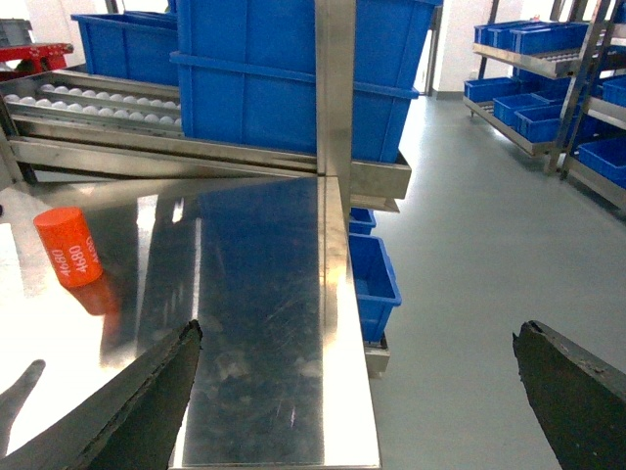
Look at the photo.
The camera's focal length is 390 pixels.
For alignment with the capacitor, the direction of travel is left.
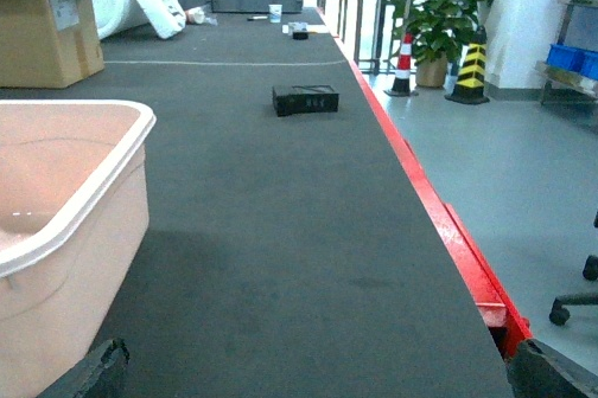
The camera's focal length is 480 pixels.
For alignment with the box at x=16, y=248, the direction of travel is left.
